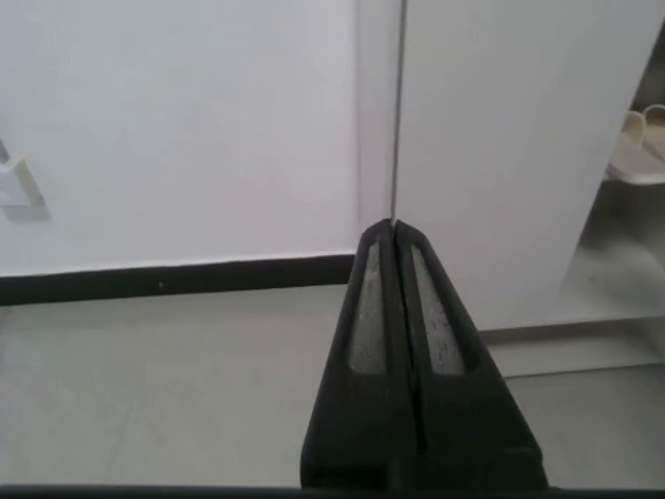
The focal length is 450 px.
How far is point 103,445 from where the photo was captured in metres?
0.657

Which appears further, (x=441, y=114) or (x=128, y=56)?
(x=128, y=56)

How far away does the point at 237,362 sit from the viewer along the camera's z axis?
747mm

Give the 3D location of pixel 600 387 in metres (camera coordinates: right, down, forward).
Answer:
(0.436, 0.225, 0.706)

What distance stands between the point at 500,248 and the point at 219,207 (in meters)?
0.456

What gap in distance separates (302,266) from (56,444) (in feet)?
1.499

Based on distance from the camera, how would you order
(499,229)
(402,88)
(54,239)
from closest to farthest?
(402,88) < (499,229) < (54,239)

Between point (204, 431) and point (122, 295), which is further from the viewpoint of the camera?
point (122, 295)

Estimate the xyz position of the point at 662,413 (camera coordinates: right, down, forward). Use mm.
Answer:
(515, 257, 669)

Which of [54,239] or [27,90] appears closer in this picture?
[27,90]

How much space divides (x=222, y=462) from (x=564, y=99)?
2.028 ft

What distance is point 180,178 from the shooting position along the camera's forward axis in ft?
2.381

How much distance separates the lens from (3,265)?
0.797 metres

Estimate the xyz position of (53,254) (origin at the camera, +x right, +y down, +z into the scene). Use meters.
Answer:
(-0.479, 0.008, 0.791)

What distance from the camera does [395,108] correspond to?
416 mm

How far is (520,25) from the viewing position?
0.381m

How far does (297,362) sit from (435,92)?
494 millimetres

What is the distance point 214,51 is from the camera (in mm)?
623

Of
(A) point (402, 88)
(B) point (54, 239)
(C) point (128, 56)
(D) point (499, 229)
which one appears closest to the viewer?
(A) point (402, 88)

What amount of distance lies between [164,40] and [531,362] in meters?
0.728

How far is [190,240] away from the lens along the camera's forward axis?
79.3 cm

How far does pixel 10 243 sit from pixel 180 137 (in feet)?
1.178

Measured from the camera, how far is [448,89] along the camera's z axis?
0.409 meters
